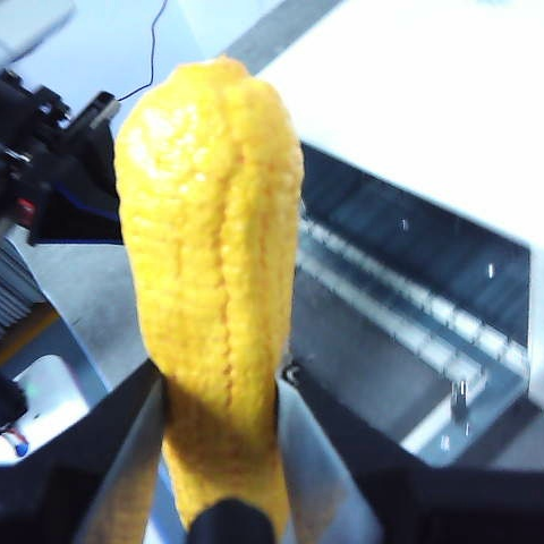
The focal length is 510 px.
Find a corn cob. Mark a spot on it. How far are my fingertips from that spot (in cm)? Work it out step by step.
Where the fingertips would meet: at (222, 368), depth ≈ 13.4 cm
Corn cob: at (209, 266), depth ≈ 10.0 cm
Ahead = object depth - fingertip depth = 10.0 - 13.4 = -3.4 cm
Right of the fingertips ≈ -0.3 cm
Down from the fingertips ≈ -2.7 cm
Total distance = √(ahead² + right² + down²) = √((-3.4)² + (-0.3)² + (-2.7)²) = 4.4 cm
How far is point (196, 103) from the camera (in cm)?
9.2
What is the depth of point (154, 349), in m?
0.114
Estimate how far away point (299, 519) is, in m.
0.065
